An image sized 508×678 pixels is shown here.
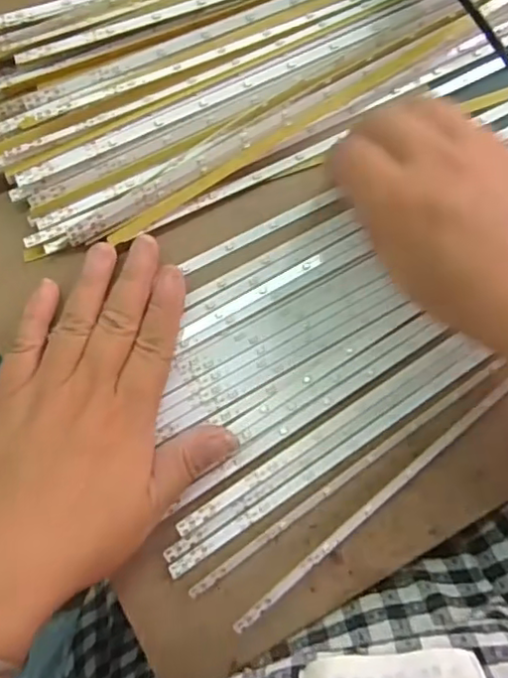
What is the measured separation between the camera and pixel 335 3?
30.9cm

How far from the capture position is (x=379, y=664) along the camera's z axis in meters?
0.218

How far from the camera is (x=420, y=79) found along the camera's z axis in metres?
0.326

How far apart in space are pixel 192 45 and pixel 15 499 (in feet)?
0.774

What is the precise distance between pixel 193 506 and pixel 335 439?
0.074 meters

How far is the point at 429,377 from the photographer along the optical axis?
0.310 meters

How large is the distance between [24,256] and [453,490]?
23.9cm

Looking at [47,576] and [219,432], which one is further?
[219,432]

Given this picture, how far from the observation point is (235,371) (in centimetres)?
30.8

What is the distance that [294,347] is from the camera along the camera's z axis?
1.017 ft

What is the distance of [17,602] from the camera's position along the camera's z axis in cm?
24.6

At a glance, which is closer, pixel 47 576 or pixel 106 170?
pixel 47 576

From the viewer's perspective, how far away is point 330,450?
30.6 cm

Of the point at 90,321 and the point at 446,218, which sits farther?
the point at 90,321

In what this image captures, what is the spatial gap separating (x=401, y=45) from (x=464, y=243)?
5.50 inches

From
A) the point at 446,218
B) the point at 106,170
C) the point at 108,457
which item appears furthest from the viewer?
the point at 106,170

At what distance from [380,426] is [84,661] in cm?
22.2

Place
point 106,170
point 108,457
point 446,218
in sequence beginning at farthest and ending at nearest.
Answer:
point 106,170 → point 108,457 → point 446,218

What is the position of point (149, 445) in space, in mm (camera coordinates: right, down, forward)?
(-48, 47, 281)

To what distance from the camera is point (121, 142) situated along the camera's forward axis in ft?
0.984

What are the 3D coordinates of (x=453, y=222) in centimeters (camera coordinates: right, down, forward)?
(7.7, -4.5, 24.0)

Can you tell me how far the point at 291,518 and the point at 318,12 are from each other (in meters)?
0.255

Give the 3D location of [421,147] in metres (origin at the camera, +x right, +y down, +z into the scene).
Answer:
(0.068, -0.079, 0.249)
